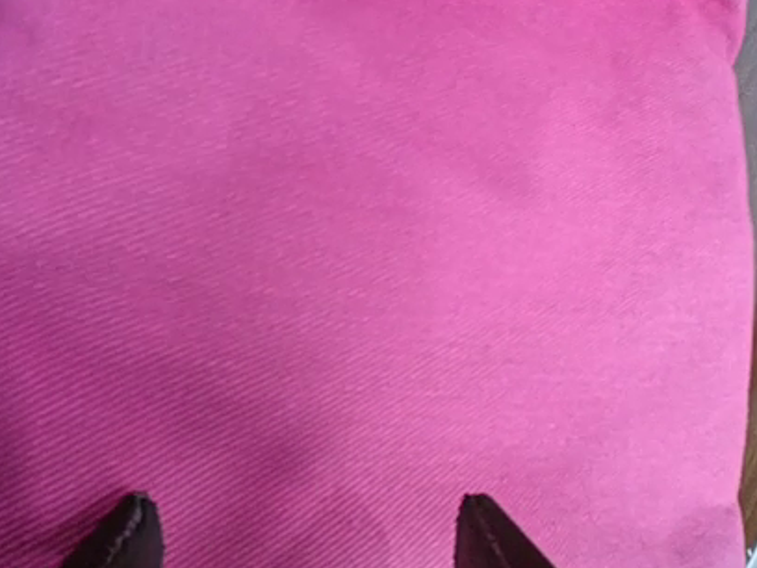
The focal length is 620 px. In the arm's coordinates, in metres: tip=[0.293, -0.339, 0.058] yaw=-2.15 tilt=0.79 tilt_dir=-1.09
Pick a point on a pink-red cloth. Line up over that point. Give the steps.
Pink-red cloth: at (329, 219)
Spot straight below the gripper: (264, 502)
Offset right in the image ≈ 0.017 m
Offset up in the image ≈ 0.059 m
Image right, in the arm's axes = (cos(yaw), sin(yaw)) = (cos(-2.15), sin(-2.15)) = (-0.547, -0.837)
Image up, in the arm's axes = (-sin(yaw), cos(yaw)) = (0.837, -0.547)
Move = offset right × image right + offset up × image up = 0.017 × (-0.547, -0.837) + 0.059 × (0.837, -0.547) = (0.040, -0.047) m
Target = tip + move = (0.293, -0.339) + (0.040, -0.047) = (0.333, -0.386) m
Distance to move = √(0.040² + (-0.047)²) = 0.062 m
Lined up already (within 0.02 m)? 0.062 ≥ 0.02, so no
